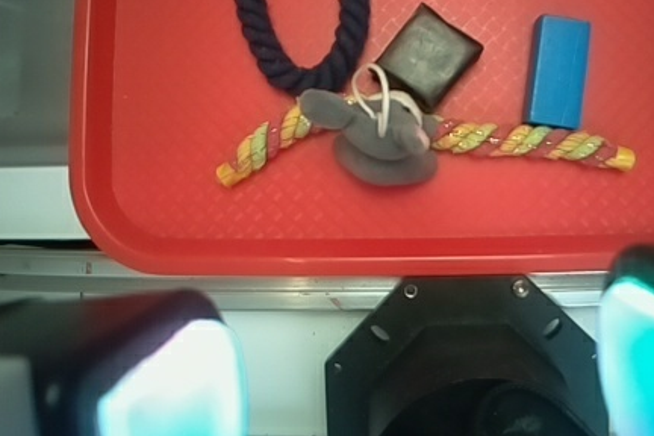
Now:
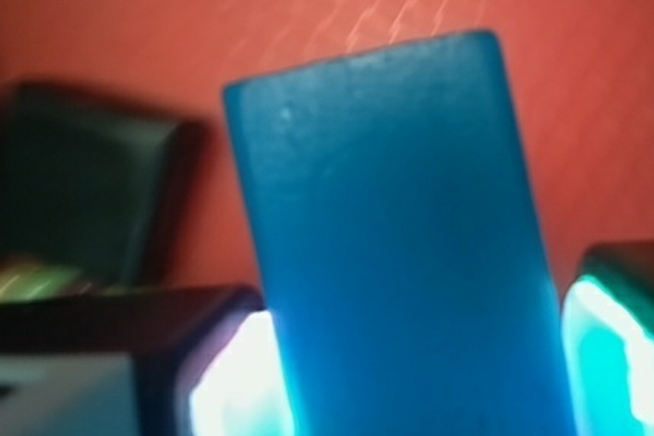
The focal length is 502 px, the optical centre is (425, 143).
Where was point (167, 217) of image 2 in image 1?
[446, 87]
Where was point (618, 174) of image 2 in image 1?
[643, 121]
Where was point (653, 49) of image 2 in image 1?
out of view
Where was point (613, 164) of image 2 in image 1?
[642, 116]
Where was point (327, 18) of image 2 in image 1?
[527, 20]
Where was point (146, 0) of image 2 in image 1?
out of view
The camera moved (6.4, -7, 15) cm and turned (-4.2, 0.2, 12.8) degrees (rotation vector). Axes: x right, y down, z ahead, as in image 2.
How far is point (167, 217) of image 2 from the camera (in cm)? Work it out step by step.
Same point in image 1: (446, 87)
Lens distortion: small
With the camera's turn undone = (446, 87) rotated by (4.2, -0.2, -12.8) degrees = (427, 47)
Parallax in x = 427 - 167 = 260 px
Pixels from centre = 427 - 425 = 2 px
Depth = (focal length · move right - pixels from centre · move ahead) / parallax = (502 · 6.4 - 2 · 15) / 260 = (3212.8 - 30) / 260 = 3182.8 / 260 = 12.2 cm
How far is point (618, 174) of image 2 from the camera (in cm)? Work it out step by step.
Same point in image 1: (643, 121)
Lens distortion: small
With the camera's turn undone = (643, 121) rotated by (4.2, -0.2, -12.8) degrees = (629, 36)
Parallax in y = 36 - 174 = -138 px
Pixels from centre = 36 - 143 = -107 px
Depth = (focal length · move down - pixels from centre · move ahead) / parallax = (502 · (-7) - (-107) · 15) / (-138) = (-3514 - (-1605)) / (-138) = -1909 / (-138) = 13.8 cm
